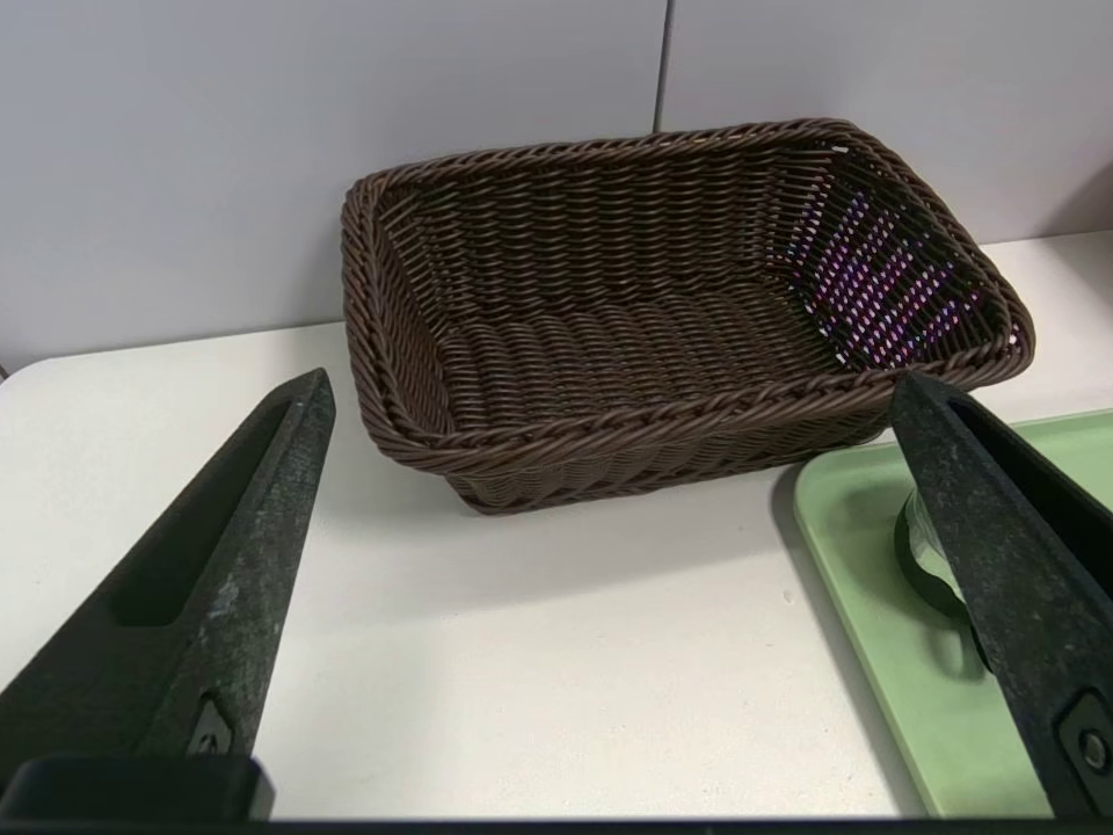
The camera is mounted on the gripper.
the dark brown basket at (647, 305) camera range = 47 centimeters.
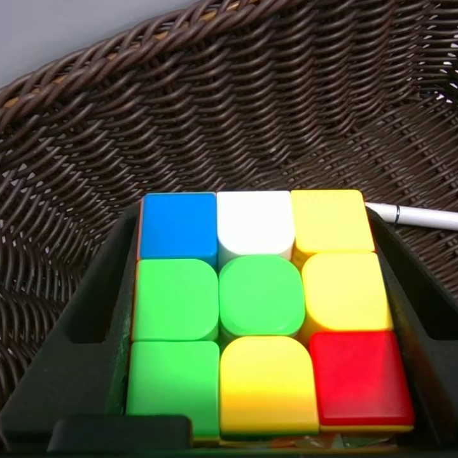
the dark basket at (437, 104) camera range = 24 centimeters.
